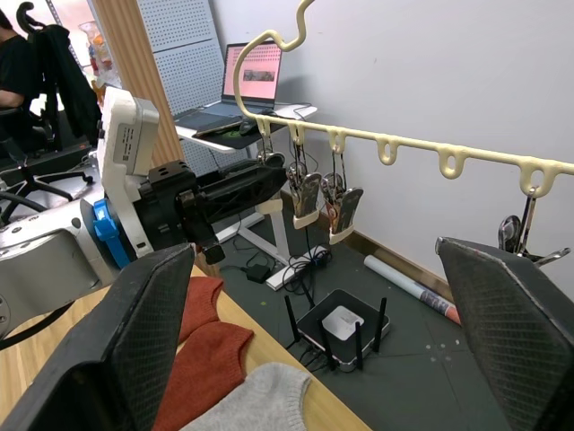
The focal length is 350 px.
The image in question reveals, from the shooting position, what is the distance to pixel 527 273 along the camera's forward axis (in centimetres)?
7.3

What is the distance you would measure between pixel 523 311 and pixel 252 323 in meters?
0.384

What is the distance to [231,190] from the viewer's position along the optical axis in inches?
9.32

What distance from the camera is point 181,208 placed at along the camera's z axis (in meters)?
0.224

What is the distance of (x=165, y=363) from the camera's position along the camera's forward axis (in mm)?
78

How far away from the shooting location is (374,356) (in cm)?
105.2

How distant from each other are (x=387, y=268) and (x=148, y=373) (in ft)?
4.254

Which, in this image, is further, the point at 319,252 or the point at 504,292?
the point at 319,252

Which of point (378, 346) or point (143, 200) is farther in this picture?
point (378, 346)

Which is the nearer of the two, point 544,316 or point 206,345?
point 544,316

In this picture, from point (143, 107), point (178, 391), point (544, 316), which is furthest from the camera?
point (178, 391)

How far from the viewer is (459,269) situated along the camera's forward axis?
9.5 centimetres

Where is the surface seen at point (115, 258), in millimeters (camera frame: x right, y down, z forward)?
(-110, 29, 222)

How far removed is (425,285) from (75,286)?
1177 mm

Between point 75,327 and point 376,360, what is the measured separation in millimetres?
1109

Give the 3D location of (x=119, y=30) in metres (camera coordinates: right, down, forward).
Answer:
(-0.199, -0.214, 0.409)

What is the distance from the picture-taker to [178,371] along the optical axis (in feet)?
1.243

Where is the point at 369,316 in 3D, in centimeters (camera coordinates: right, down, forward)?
(25.6, 32.4, 108.8)

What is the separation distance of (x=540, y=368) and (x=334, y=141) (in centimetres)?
19.7

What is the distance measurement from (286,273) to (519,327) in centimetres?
126.0

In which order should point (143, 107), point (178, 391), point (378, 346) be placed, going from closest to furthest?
1. point (143, 107)
2. point (178, 391)
3. point (378, 346)

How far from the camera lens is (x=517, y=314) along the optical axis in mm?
70

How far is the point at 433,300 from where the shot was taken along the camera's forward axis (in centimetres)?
114.6
